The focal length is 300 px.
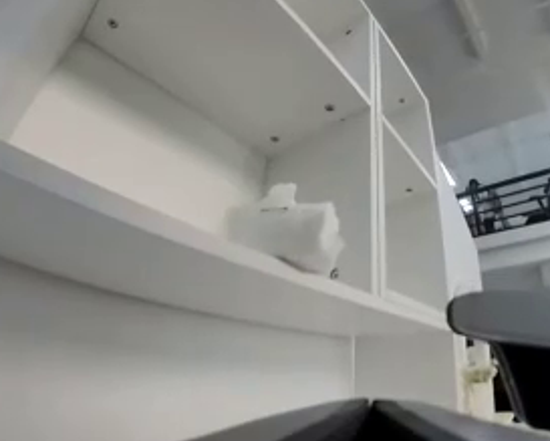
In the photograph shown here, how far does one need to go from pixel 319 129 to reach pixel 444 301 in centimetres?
40.3

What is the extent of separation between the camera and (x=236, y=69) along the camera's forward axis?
44.0 cm

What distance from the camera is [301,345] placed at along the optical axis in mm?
549

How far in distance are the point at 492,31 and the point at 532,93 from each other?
4.640 feet

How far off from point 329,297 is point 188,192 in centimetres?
29.7

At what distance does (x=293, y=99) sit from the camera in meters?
0.477

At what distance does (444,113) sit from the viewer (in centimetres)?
478.2

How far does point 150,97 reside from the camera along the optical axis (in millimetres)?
474

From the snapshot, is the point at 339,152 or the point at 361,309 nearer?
the point at 361,309

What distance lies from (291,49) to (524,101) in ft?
19.644

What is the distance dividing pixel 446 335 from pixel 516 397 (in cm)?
42.0

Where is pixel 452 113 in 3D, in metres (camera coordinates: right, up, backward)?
(3.081, 2.027, -4.735)

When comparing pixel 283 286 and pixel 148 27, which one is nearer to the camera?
pixel 283 286

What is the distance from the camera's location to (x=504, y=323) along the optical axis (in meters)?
0.112

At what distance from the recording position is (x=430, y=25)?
392.3 centimetres

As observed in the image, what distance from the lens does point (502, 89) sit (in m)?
4.092

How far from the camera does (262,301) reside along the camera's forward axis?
33.1cm

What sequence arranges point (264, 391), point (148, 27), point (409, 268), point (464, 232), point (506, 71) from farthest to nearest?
point (506, 71) > point (464, 232) > point (409, 268) > point (264, 391) > point (148, 27)

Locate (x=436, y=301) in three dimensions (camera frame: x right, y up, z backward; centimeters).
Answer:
(31.1, -15.9, -52.2)

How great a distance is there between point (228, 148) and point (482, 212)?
4.469 metres

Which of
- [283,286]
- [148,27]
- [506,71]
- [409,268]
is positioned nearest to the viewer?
[283,286]

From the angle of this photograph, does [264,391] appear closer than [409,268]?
Yes

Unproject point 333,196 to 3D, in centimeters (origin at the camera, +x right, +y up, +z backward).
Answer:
(8.4, 3.6, -44.0)
